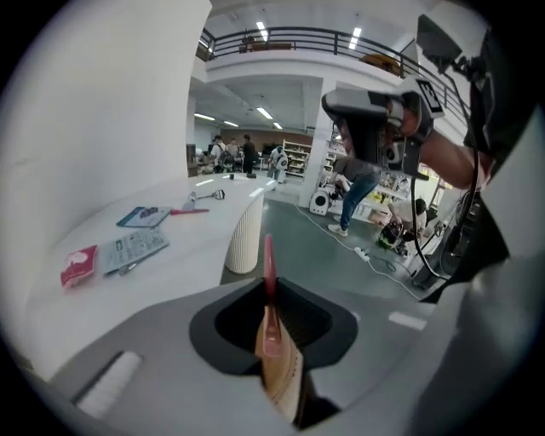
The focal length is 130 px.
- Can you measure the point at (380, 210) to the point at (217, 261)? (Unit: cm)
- about 318.5 cm
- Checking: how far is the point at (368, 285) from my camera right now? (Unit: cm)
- about 100.9 cm
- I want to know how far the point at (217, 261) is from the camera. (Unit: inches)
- about 8.3 in
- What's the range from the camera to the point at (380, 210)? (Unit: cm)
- about 226.9 cm
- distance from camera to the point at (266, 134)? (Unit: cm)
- about 451.1 cm
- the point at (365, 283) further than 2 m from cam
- no
